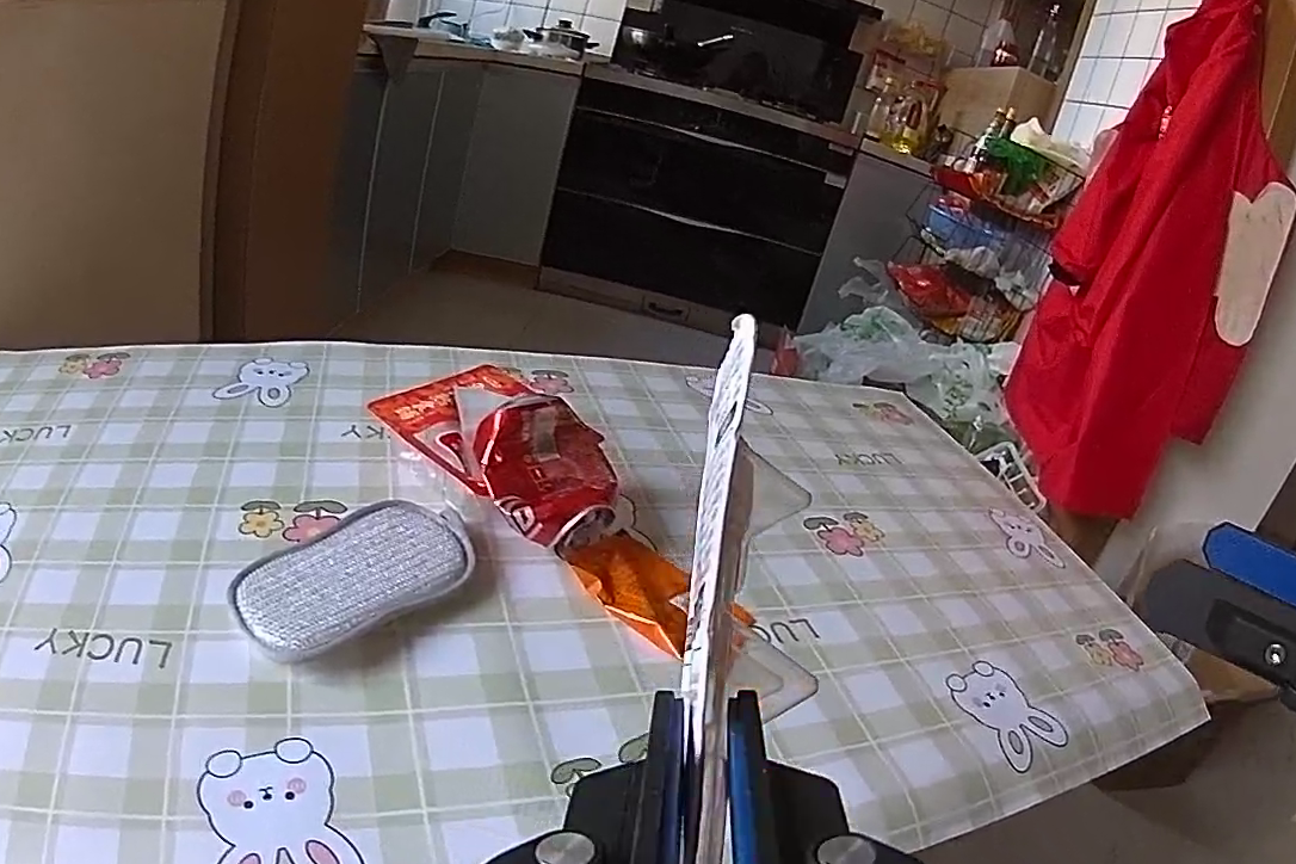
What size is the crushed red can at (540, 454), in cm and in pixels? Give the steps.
Real size ≈ 10.4 cm
Endpoints: (519, 396), (574, 543)
Apparent size = √((574 - 519)² + (543 - 396)²) = 157 px
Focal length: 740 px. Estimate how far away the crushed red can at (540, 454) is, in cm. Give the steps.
Depth = focal length · real size / apparent size = 740 · 10.4 / 157 = 49.0 cm
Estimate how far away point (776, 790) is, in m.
0.093
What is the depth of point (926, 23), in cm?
224.6
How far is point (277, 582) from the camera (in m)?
0.369
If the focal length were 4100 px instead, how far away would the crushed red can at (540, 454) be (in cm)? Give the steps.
Depth = focal length · real size / apparent size = 4100 · 10.4 / 157 = 271.6 cm
